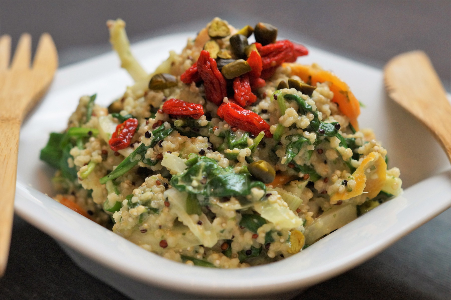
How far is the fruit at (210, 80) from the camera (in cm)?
35.6
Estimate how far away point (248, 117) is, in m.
0.35
